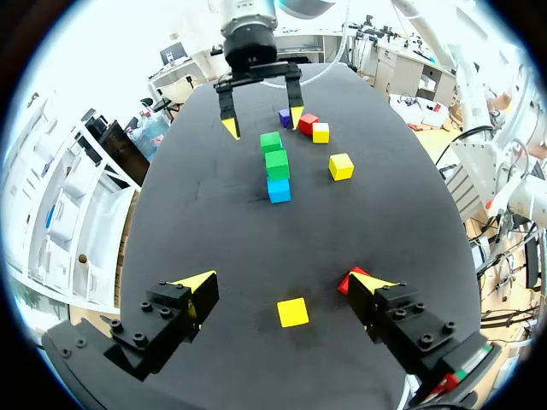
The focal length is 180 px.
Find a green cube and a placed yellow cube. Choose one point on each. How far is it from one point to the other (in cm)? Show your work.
Green cube: pixel (276, 158), depth: about 24.3 cm
Placed yellow cube: pixel (321, 132), depth: about 30.7 cm
Offset across the image: about 10.8 cm
Depth offset = 30.7 - 24.3 = 6.4 cm
Distance = sqrt(offset across the image^2 + depth offset^2) = sqrt(10.8^2 + 6.4^2) = 12.6 cm
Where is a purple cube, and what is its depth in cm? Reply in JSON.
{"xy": [285, 119], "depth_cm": 34.5}
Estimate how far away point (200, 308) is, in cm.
8.2
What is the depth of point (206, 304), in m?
0.089
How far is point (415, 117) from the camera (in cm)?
138.7
